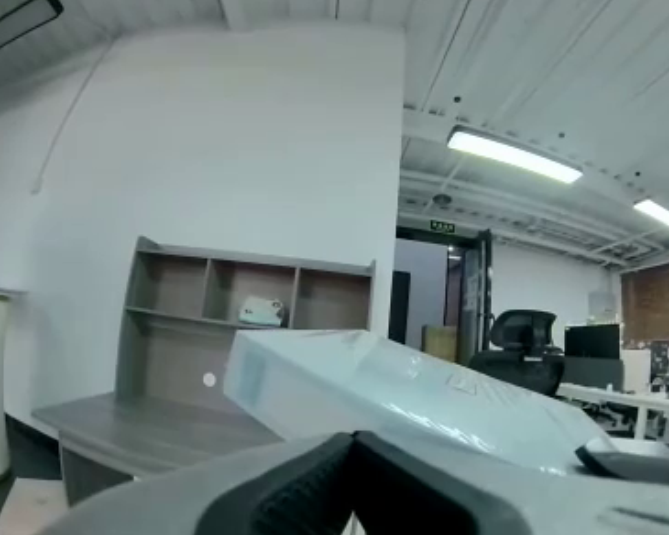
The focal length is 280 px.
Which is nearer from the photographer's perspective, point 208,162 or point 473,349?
point 208,162

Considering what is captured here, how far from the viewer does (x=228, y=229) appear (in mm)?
1077

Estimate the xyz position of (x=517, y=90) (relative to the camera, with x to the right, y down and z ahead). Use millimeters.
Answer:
(1279, -1324, 1615)

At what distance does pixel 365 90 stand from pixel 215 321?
1.240 meters

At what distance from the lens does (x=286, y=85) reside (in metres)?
1.256

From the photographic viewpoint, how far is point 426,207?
3415 millimetres

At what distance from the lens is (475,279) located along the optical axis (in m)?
3.466

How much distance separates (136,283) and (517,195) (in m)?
3.484

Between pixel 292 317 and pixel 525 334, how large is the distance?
0.943m

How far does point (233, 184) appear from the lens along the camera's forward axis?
1.123m

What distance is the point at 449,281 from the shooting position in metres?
4.403

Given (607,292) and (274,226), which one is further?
(607,292)

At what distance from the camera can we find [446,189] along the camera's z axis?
2870mm

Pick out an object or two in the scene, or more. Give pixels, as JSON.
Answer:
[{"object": "folder", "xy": [411, 387]}]

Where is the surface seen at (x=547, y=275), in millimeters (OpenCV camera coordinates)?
(3302, 53, 3639)

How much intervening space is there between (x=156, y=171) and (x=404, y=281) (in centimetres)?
406.2

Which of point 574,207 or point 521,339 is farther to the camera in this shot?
point 574,207

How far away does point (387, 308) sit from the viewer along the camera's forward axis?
3.330 feet
